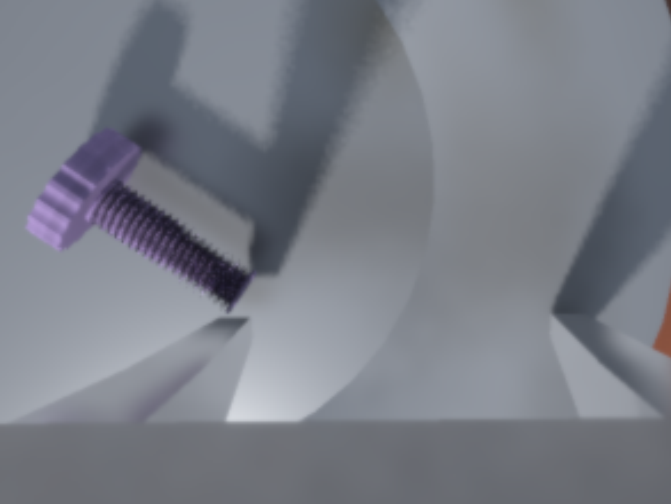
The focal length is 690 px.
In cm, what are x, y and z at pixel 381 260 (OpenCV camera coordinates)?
(1.0, 0.1, 14.8)

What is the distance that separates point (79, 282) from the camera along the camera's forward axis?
15.5cm

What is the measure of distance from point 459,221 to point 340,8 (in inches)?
1.96

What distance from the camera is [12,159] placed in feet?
0.482

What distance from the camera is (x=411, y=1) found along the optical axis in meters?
0.128

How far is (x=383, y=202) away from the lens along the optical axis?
144mm

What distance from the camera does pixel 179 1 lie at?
0.134 m

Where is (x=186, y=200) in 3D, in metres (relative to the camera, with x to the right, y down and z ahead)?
(-0.031, -0.012, 0.147)

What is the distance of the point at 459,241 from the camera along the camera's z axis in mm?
143

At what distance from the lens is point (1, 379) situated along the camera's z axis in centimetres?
16.3

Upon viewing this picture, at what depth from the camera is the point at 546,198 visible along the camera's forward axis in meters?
0.134
